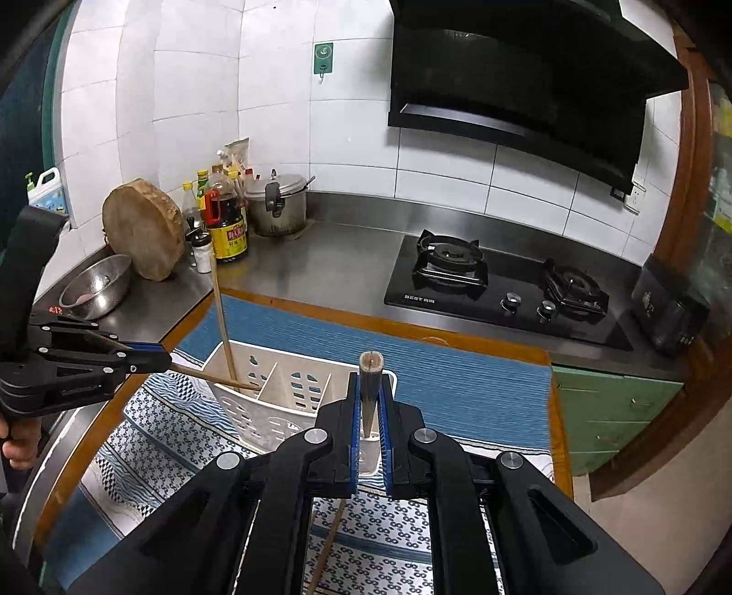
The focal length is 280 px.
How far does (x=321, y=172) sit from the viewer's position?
951 mm

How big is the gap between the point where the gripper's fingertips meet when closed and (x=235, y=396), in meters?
0.17

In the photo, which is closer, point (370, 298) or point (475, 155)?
point (370, 298)

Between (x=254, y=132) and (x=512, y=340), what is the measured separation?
44.78 inches

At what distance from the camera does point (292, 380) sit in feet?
0.99

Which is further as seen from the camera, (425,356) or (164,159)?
(164,159)

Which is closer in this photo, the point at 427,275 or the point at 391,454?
the point at 391,454

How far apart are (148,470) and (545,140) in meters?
1.22

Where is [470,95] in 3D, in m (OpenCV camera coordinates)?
(0.317, -0.644, 0.616)

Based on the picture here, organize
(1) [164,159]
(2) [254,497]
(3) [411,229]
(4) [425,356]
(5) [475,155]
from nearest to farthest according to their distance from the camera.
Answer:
(2) [254,497]
(4) [425,356]
(1) [164,159]
(5) [475,155]
(3) [411,229]

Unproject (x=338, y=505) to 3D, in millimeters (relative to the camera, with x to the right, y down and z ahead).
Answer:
(-31, 230, 275)

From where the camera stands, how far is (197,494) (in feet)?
0.16

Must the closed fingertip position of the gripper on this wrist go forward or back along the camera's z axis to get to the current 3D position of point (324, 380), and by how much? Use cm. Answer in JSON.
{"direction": "forward", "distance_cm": 16.3}

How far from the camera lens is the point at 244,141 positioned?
894 mm

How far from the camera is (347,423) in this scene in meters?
0.09

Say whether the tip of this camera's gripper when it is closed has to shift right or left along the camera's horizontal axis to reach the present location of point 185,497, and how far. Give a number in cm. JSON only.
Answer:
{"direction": "left", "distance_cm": 4.4}

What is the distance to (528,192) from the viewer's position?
0.80 meters

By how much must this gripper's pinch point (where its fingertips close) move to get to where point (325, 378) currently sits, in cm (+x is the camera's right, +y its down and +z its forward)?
(-4.2, 3.4, 16.1)

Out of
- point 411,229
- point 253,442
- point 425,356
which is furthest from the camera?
point 411,229

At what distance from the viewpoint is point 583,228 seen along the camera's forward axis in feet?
2.60

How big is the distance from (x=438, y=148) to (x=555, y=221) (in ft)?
1.65

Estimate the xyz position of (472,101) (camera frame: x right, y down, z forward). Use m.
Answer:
(0.323, -0.629, 0.627)

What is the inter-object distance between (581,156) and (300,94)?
99.0cm

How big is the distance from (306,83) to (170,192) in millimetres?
597

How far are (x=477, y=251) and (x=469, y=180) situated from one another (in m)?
0.28

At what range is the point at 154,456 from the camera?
284 mm

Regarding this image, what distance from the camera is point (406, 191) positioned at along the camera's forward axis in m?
0.93
